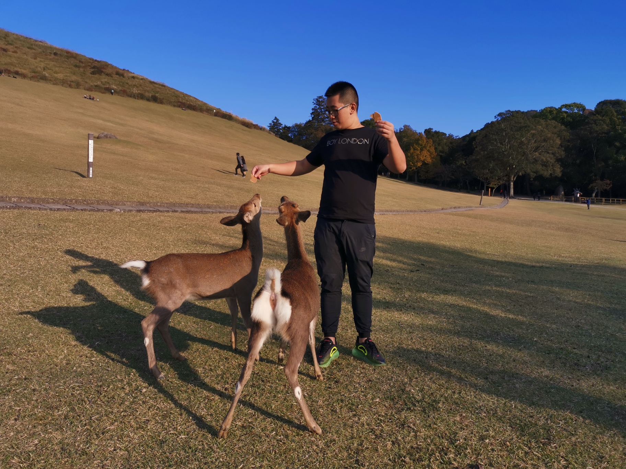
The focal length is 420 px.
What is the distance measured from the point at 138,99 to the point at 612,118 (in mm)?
69665

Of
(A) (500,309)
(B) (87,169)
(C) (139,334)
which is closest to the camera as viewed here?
(C) (139,334)

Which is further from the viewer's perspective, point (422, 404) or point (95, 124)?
point (95, 124)

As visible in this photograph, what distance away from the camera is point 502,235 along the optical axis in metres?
16.2

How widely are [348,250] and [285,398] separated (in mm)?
1410

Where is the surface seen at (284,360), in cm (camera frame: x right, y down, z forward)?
(-28, 122, 407)

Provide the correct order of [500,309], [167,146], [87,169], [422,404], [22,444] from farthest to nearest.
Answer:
[167,146] > [87,169] > [500,309] > [422,404] > [22,444]

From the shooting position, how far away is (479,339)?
4.78 metres

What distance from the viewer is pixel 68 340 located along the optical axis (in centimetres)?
401

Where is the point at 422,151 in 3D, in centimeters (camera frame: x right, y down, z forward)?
(2025, -1538, 7750)

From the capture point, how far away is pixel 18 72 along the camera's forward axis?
159ft

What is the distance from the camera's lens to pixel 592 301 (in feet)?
22.6

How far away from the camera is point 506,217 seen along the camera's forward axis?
26.9 m

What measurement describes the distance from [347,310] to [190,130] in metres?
48.8

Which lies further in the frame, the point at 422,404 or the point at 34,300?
the point at 34,300

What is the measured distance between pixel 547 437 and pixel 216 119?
68170 millimetres

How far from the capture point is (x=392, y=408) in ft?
10.5

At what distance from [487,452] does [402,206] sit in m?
23.0

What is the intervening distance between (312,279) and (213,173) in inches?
849

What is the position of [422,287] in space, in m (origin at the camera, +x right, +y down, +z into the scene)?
(1.87, 0.90, 7.18)

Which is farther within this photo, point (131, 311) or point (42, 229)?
point (42, 229)

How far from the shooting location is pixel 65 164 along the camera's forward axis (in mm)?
17031

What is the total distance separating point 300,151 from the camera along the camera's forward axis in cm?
6500
